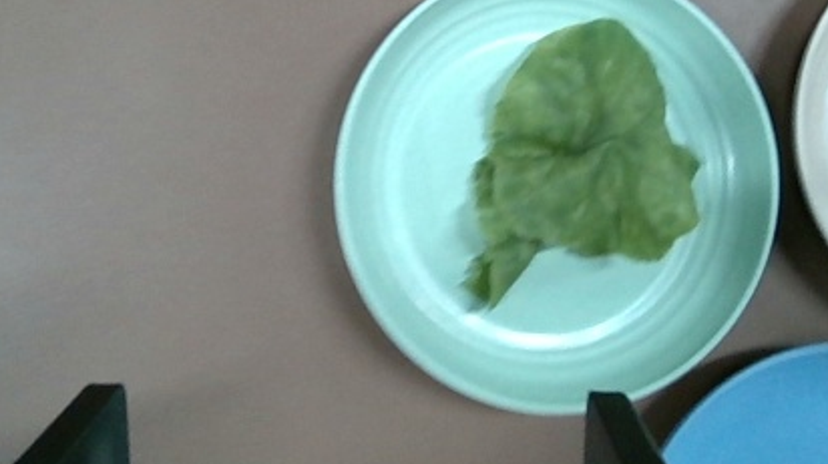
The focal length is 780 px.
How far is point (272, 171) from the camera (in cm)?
34.8
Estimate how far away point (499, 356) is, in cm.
34.3
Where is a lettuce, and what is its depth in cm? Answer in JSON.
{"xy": [585, 173], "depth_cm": 34.0}
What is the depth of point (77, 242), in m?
0.336
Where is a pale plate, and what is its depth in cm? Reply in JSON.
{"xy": [581, 324], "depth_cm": 35.3}
